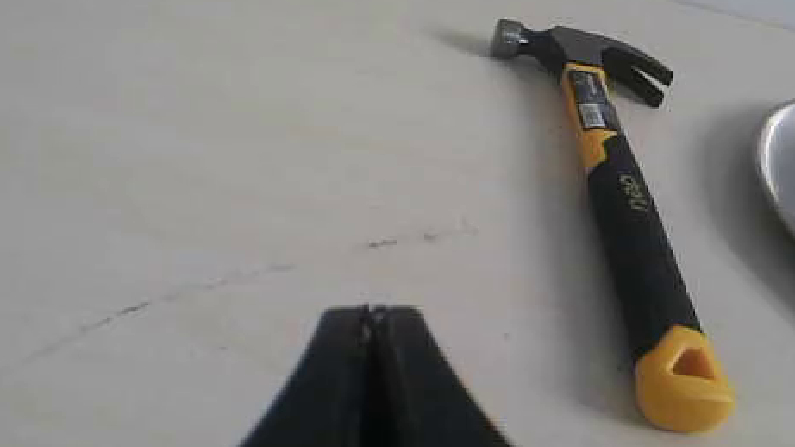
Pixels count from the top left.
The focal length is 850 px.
Where does the hammer at column 614, row 197 sit, left or right, with respect to the gripper?
Answer: right
How far should I advance the hand so its fingertips are level with the hammer at column 614, row 197? [centimetres]
Answer: 27
